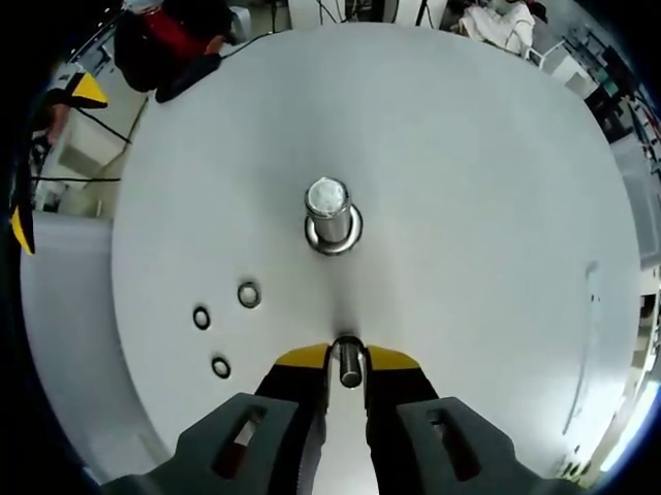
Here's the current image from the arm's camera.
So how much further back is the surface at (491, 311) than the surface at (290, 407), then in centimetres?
7.9
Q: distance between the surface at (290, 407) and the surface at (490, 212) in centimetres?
18.7
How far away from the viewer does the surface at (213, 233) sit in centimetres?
15.0
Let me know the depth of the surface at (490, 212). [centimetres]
14.8
